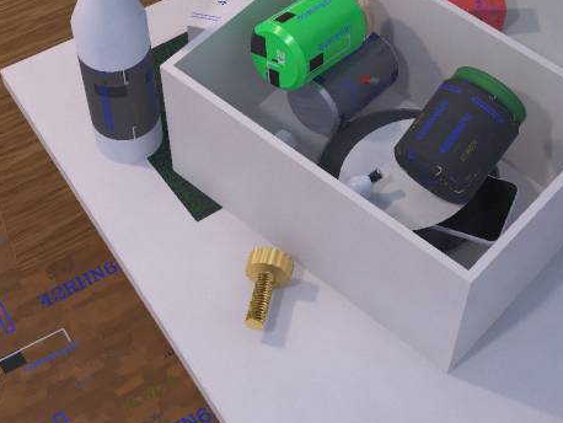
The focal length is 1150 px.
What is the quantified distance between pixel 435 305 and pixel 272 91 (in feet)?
1.271

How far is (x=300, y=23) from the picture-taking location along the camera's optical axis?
1.148 m

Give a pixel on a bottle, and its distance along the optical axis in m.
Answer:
[114,53], 1.144 m

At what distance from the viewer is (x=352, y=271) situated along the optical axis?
1.137 metres

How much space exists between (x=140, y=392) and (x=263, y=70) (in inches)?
40.48

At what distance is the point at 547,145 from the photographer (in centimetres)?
121.5

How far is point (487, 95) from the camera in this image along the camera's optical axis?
3.557 ft

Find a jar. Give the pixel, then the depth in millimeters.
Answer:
[311, 35], 1148 millimeters

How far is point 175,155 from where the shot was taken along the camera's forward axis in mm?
1253

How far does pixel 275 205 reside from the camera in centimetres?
116.2

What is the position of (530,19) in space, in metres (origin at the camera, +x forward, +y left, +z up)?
(1.416, -0.304, 0.235)

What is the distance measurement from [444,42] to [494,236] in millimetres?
220

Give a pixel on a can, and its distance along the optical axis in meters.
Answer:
[344, 86], 1.218 meters

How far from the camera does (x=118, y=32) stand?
3.709 feet

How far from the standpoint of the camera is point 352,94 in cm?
122.3

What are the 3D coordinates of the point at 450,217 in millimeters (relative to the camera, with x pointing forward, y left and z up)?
(1172, -172, -6)
